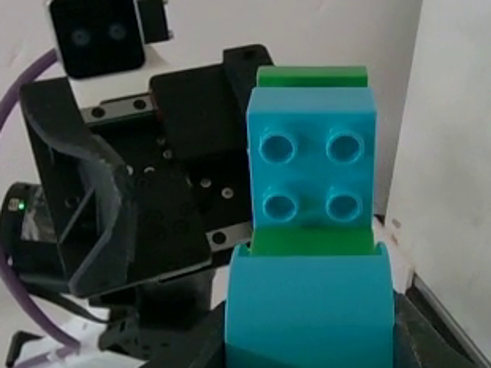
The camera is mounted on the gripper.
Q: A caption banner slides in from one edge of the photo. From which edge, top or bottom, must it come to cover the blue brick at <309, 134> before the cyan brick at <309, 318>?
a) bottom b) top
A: b
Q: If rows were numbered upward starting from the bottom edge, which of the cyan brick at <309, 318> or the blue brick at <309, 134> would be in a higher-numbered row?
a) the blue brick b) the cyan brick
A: a
